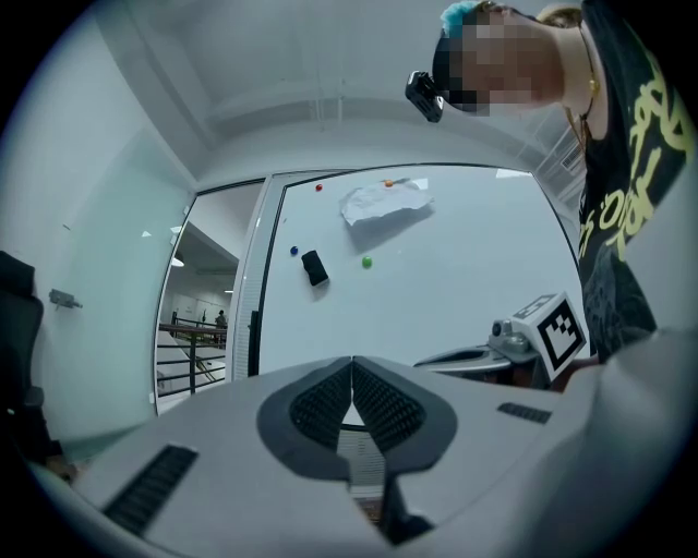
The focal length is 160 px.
Operator: What's the camera depth reading for the eraser at (314,267) (millimetres)?
Robot: Approximately 440 millimeters.
Operator: Of the two, the surface at (289,168) and the surface at (353,366), which is closest to the camera?
Robot: The surface at (353,366).
Operator: I need to know: is the surface at (227,306) nearer the camera than the surface at (320,147) is?
Robot: No.
Operator: Taking the surface at (252,244) as the closer one, how much farther is the surface at (382,160) (millimetres)?
Robot: Approximately 211 millimeters.
Operator: Compute the depth of the surface at (333,327) in camera coordinates. Measure in millimetres.
Robot: Approximately 407 millimeters.
Operator: Tell me how far it is between the eraser at (314,267) and the surface at (333,327). Measure in millimetres.
Robot: Approximately 167 millimeters.
